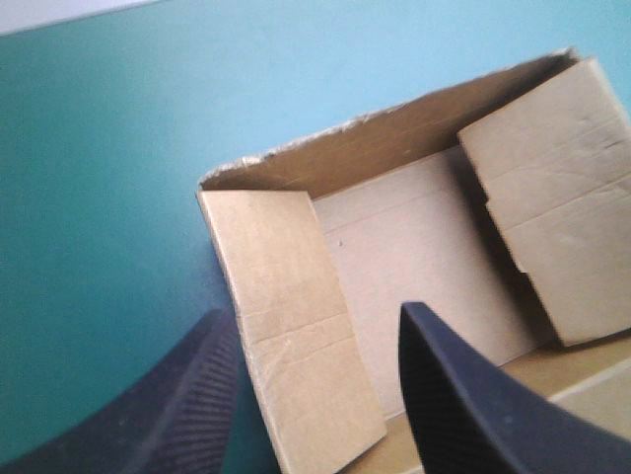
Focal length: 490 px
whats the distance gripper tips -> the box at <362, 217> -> 0.289 m
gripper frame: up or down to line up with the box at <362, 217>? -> down
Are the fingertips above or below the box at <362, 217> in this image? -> below
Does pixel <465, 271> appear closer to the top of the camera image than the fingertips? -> yes
